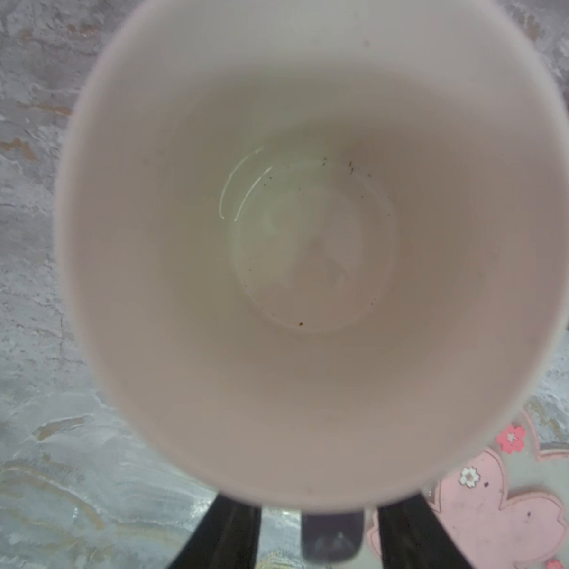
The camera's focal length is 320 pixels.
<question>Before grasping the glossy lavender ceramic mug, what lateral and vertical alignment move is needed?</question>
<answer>0.2 cm to the right, 5.2 cm up</answer>
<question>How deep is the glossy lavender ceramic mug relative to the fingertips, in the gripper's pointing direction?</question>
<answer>6.8 cm</answer>
